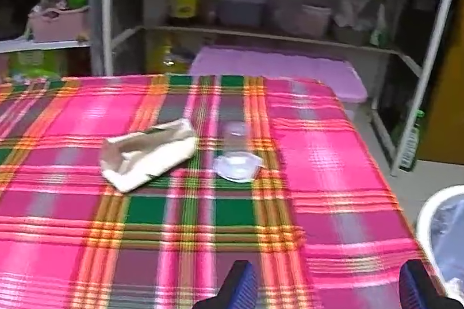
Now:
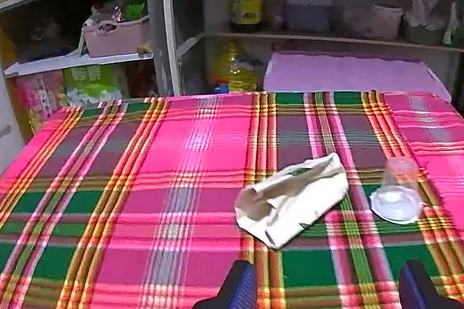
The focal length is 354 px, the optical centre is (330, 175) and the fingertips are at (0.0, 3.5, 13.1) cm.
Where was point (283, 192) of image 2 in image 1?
[138, 148]
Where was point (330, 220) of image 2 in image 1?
[177, 175]
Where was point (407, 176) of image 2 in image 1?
[257, 144]
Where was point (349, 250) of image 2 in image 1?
[184, 199]
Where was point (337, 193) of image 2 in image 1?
[184, 153]
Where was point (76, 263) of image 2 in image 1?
out of view
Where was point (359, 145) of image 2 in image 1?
[226, 119]
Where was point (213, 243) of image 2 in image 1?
[81, 188]
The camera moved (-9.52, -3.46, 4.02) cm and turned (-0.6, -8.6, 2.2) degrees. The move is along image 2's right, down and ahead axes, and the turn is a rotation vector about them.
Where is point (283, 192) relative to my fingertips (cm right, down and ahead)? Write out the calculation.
Same point in image 1: (138, 148)
Lens distortion: too large to triangulate
Depth by eye: about 27.1 cm
Right of the camera = (x - centre x) * depth / focal length = (283 - 330) * 27.1 / 354 = -3.6 cm
Down from the camera = (y - centre y) * depth / focal length = (192 - 175) * 27.1 / 354 = 1.3 cm
Offset = (right, down, depth) - fingertips = (-3.6, 1.3, 27.1) - (0.0, 3.5, 13.1) = (-3.6, -2.2, 14.0) cm
Is that point where the fingertips would close? no
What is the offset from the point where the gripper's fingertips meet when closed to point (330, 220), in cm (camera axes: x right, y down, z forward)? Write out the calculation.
Same point in image 1: (177, 175)
Lens distortion: too large to triangulate
Depth by eye: about 28.5 cm
Right of the camera = (x - centre x) * depth / focal length = (330 - 330) * 28.5 / 354 = 0.0 cm
Down from the camera = (y - centre y) * depth / focal length = (220 - 175) * 28.5 / 354 = 3.6 cm
Offset = (right, down, depth) - fingertips = (0.0, 3.6, 28.5) - (0.0, 3.5, 13.1) = (0.0, 0.1, 15.4) cm
Is that point where the fingertips would close? no
